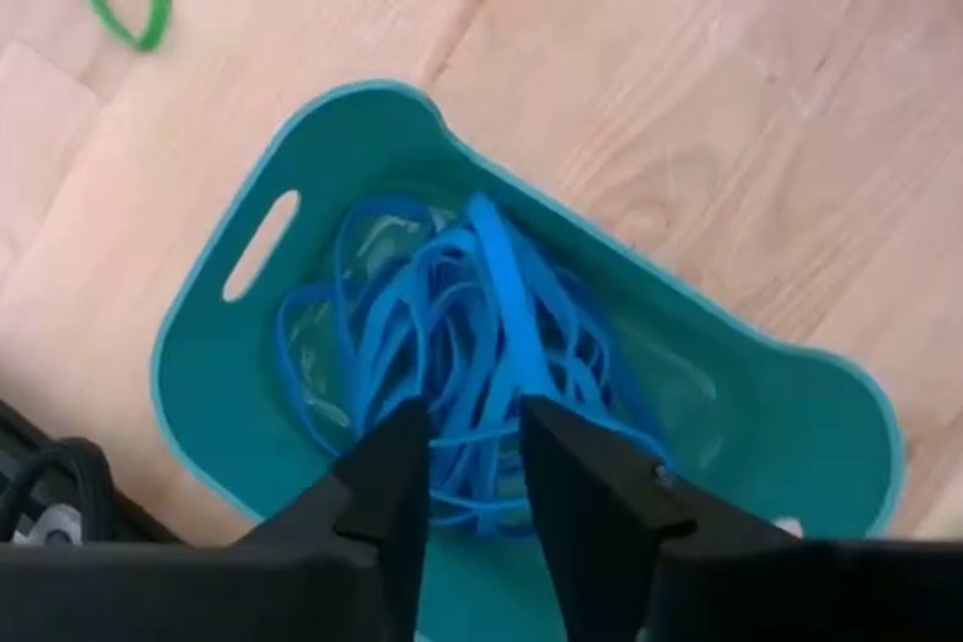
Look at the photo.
if the hand moves 80mm straight ahead, does it still fall short of the teal basket at pixel (778,421) Nope.
L/R offset to the teal basket at pixel (778,421) from the tips? Right 84mm.
